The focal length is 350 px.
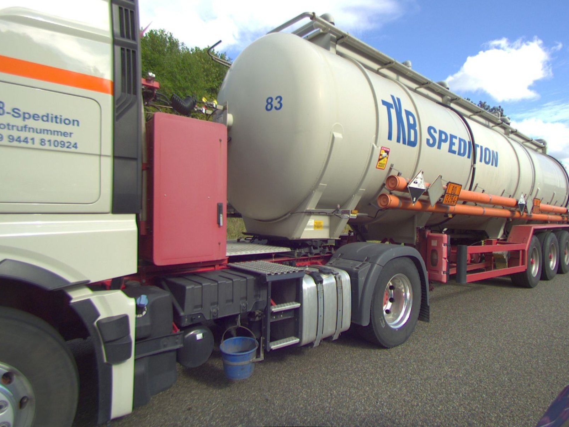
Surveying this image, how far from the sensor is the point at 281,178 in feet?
12.1

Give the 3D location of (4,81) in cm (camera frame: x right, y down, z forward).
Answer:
(-135, -62, 175)

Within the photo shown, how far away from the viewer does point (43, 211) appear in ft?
6.23

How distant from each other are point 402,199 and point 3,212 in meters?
3.64

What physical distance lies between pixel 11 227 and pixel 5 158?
0.33 m

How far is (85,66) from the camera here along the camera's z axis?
198 cm

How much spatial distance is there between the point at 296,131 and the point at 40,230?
2.31 m

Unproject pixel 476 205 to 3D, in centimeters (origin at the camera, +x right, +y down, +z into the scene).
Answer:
(302, -12, 544)

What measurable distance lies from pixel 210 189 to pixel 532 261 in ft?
22.2

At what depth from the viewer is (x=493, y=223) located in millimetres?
7193

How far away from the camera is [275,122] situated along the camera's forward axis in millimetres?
3603

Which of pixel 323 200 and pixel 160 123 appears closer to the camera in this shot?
pixel 160 123

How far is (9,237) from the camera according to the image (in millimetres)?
1760

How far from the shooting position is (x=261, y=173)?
3.82m

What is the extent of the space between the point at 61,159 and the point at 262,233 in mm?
2733

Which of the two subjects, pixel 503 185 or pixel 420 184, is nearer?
pixel 420 184

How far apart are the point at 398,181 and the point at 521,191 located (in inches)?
182

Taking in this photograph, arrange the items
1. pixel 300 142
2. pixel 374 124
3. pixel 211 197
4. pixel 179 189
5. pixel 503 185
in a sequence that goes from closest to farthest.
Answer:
pixel 179 189, pixel 211 197, pixel 300 142, pixel 374 124, pixel 503 185

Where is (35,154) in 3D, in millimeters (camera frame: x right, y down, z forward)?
(-1268, -291, 1843)

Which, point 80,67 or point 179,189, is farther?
point 179,189

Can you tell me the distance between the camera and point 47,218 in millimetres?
1905

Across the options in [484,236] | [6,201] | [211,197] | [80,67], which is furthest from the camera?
[484,236]

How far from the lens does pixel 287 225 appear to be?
13.7ft
